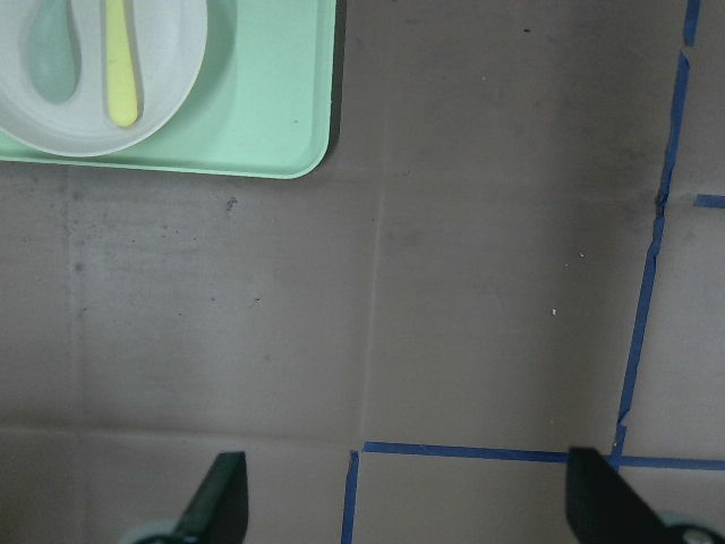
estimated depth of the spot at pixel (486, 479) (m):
0.478
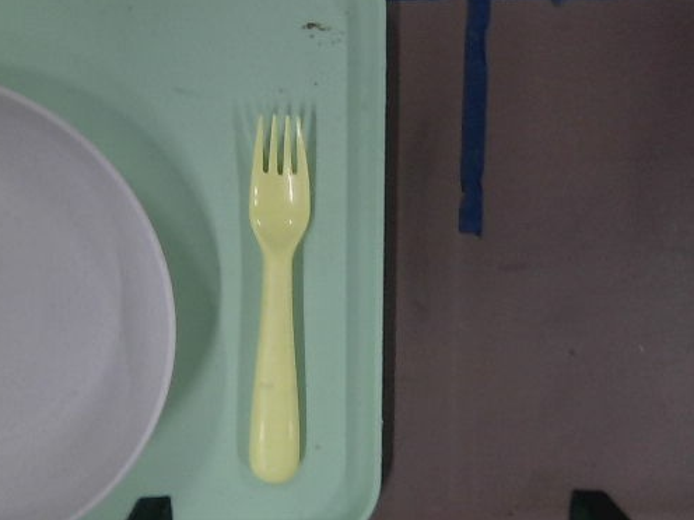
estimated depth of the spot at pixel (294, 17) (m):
0.268
